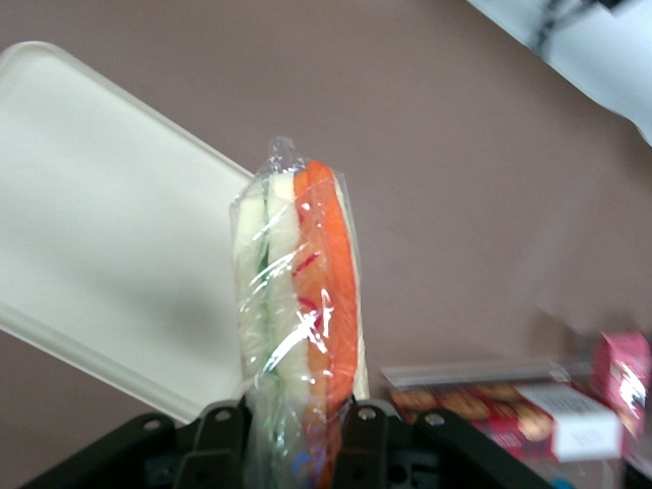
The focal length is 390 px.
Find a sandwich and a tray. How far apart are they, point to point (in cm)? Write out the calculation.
Sandwich: at (296, 306), depth ≈ 13.9 cm
Tray: at (91, 214), depth ≈ 41.1 cm
Offset in the image plane ≈ 24.6 cm
Depth offset = 41.1 - 13.9 = 27.2 cm
Total distance = sqrt(offset in the image plane^2 + depth offset^2) = sqrt(24.6^2 + 27.2^2) = 36.7 cm
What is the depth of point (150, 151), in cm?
42.0
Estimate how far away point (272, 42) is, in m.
0.44
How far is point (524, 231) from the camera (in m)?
0.51
